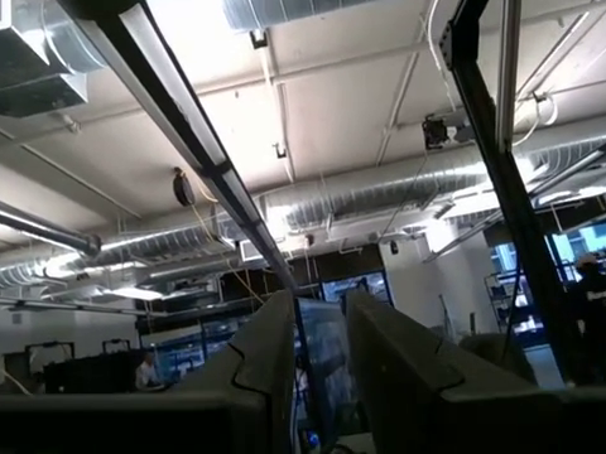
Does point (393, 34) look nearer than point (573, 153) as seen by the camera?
Yes

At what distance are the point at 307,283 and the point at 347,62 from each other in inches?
141.66

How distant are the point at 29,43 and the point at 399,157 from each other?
3.79 m

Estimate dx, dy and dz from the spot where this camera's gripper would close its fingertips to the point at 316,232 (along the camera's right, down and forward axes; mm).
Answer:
(163, 57, 5353)

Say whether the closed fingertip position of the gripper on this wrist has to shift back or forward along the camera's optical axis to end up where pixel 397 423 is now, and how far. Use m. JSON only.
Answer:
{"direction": "back", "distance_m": 0.036}

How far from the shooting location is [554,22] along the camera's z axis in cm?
306.4

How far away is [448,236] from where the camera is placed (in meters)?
6.04

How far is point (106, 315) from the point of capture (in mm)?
5656

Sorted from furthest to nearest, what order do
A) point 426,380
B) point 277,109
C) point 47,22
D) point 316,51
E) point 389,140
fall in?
1. point 389,140
2. point 277,109
3. point 316,51
4. point 47,22
5. point 426,380

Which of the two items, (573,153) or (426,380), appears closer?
(426,380)

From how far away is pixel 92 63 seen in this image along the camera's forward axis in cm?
176.1

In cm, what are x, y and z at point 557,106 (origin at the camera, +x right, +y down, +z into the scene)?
(253.1, -120.2, 421.3)

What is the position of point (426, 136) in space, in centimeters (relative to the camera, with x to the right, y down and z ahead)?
(120.6, -88.9, 411.1)

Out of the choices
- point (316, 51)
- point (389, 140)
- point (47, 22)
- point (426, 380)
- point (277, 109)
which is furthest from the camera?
point (389, 140)

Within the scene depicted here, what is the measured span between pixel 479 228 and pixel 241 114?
4083 mm

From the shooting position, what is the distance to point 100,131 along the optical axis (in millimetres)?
3031

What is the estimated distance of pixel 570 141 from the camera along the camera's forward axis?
4.47 meters

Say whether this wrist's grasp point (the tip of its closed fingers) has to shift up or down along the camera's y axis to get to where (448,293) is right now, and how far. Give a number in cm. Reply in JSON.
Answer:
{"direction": "down", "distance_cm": 90.7}

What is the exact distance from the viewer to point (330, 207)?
476.4 centimetres

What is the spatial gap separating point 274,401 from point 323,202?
4605mm

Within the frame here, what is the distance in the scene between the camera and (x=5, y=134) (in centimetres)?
281.4

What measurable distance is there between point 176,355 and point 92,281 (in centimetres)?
156.5

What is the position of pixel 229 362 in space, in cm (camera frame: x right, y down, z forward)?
(-1.2, 2.2, 6.6)

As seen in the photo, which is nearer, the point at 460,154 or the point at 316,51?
the point at 316,51

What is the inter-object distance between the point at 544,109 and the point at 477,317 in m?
2.83

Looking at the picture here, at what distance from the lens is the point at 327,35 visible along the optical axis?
2.76 m

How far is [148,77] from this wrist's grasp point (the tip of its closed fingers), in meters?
1.47
